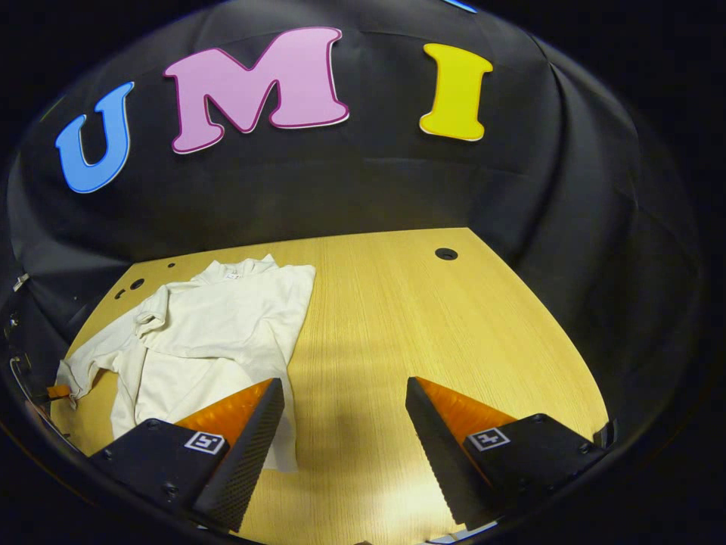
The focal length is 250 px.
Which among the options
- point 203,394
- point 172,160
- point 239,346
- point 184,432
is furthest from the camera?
point 172,160

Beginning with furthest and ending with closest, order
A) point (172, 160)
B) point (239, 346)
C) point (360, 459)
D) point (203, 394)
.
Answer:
point (172, 160) > point (239, 346) > point (203, 394) > point (360, 459)

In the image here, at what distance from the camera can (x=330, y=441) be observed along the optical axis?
0.215m

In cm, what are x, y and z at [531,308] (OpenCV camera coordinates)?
(32.4, 7.3, 37.8)

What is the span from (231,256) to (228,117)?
1.313ft

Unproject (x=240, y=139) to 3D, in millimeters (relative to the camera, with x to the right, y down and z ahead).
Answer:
(-234, -304, 369)

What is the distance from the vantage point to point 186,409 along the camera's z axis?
0.206 meters

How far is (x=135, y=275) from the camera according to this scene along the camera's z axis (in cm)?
51.8

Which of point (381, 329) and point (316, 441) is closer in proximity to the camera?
point (316, 441)

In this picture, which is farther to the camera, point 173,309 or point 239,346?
point 173,309

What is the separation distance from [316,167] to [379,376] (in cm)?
45.9

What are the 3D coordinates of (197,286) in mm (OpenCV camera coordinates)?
(-374, 34, 460)

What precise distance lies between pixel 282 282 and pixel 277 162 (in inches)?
11.26

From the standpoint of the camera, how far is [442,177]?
0.532m

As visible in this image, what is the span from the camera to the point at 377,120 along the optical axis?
40.5 centimetres

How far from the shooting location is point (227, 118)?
320 mm

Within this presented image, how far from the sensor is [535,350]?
0.984 feet

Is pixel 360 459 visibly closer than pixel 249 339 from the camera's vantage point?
Yes

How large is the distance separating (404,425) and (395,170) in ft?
1.764

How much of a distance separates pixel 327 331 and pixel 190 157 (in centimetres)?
48.9

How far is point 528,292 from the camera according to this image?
0.415 metres

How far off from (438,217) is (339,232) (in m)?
0.272

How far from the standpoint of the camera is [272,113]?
34.4 centimetres
